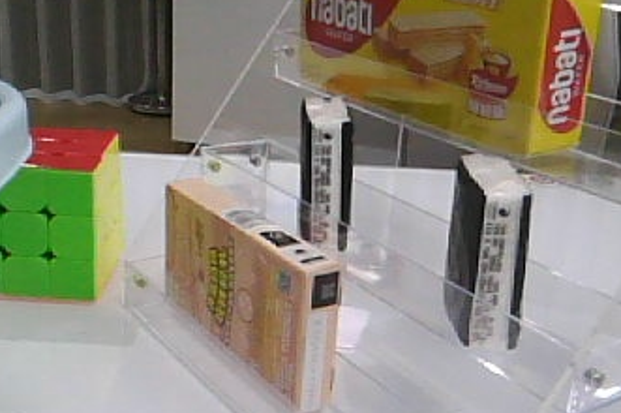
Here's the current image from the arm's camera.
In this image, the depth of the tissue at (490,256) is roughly 39.8 centimeters.
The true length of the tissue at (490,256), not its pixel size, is 8.3 centimeters.
